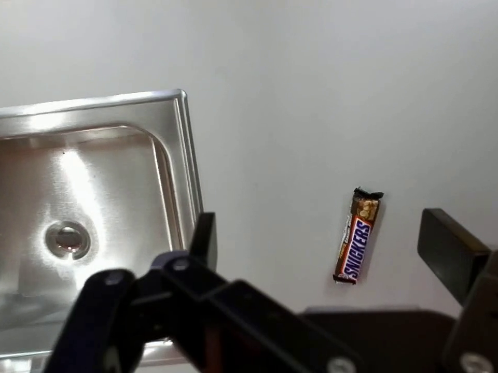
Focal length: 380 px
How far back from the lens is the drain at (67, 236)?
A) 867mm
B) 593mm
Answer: B)
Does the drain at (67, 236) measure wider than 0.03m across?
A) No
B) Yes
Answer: B)
